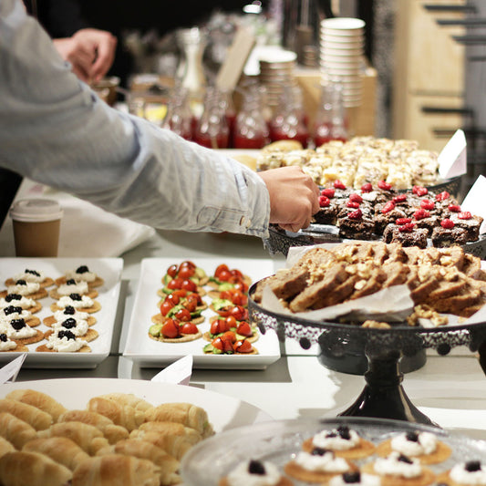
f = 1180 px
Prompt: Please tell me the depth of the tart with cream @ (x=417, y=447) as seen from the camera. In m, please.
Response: Roughly 1.25 m.

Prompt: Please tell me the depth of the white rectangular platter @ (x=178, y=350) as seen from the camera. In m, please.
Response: Roughly 1.66 m.

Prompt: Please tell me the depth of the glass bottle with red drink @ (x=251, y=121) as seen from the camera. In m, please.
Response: Roughly 2.52 m.

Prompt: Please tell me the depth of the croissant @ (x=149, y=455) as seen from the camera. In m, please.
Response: Roughly 1.34 m.

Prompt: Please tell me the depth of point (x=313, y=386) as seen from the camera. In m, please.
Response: Roughly 1.61 m.

